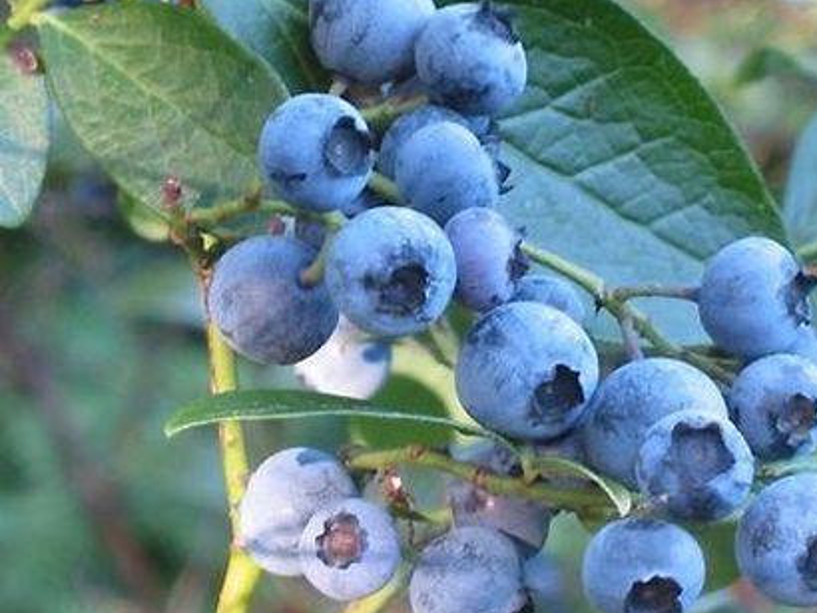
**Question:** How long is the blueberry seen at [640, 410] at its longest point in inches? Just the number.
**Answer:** 0.5

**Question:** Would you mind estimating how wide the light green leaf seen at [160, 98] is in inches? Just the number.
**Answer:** 0.8

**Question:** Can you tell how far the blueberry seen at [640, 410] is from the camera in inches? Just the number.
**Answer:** 11.6

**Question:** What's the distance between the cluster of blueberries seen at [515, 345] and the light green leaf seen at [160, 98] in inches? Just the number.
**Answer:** 2.1

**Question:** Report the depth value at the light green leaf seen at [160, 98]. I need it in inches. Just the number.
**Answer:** 12.7

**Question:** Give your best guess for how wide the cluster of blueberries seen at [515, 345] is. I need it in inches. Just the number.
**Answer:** 2.8

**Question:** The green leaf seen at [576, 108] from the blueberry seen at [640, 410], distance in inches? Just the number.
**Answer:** 2.2

